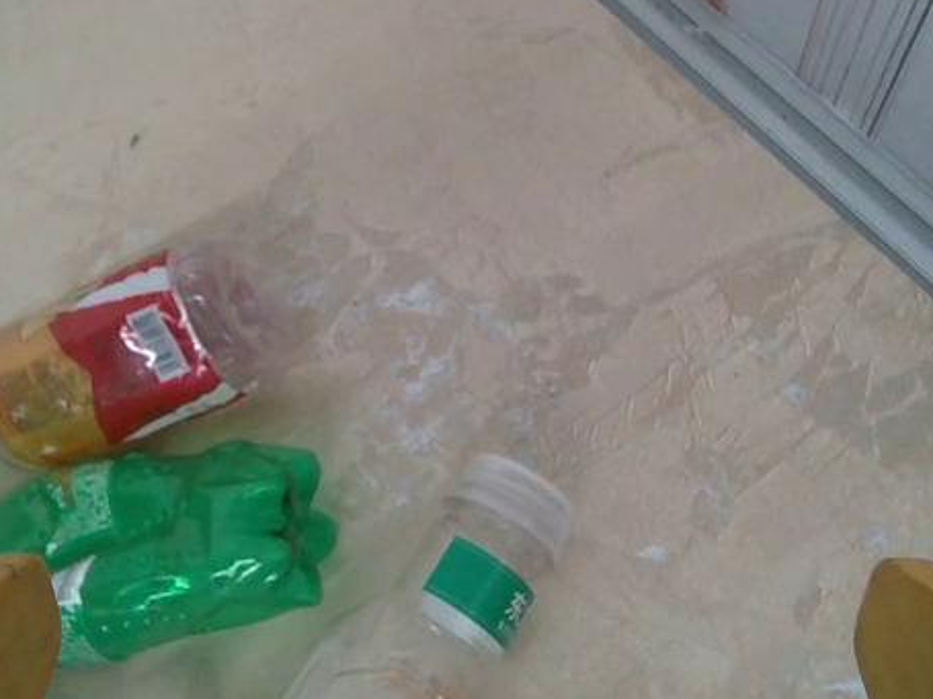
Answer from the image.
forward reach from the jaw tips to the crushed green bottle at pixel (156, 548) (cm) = 12.1
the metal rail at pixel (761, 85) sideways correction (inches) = right 5.8
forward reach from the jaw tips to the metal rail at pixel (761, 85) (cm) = 33.2
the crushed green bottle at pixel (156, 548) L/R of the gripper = left
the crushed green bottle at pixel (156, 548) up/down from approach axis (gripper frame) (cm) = down 10.9
